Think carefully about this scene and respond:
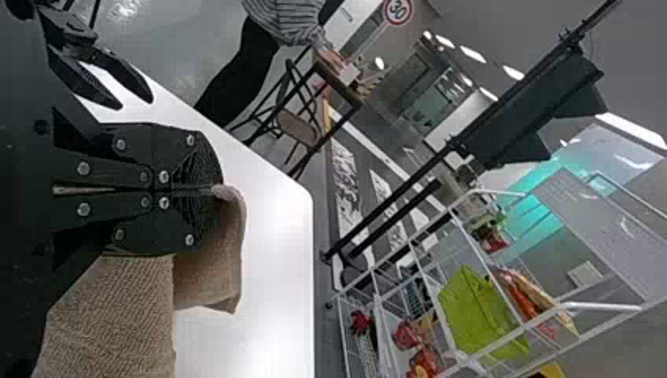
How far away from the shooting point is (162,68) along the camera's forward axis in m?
2.501

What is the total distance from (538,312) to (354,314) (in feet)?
3.219

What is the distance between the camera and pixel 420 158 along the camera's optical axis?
8947mm

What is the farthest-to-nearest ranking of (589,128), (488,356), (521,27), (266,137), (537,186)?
(521,27), (266,137), (589,128), (537,186), (488,356)

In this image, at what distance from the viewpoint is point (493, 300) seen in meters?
1.487

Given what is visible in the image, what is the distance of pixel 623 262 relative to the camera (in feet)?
4.163

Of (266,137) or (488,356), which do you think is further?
(266,137)

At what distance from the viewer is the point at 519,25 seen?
17.237 ft

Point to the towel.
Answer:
[213,266]

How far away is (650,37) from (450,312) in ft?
12.938

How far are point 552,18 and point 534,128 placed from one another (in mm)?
3677

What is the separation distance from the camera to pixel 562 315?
1185 millimetres

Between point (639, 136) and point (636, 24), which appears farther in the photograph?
point (639, 136)

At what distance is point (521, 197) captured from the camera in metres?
1.752

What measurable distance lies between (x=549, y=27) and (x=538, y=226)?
394.1 centimetres

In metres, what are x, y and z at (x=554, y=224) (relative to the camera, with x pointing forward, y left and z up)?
(2.007, -1.278, -0.218)

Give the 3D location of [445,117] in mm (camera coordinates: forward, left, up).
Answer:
(11334, -3565, 2333)

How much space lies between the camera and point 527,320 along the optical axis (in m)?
1.192
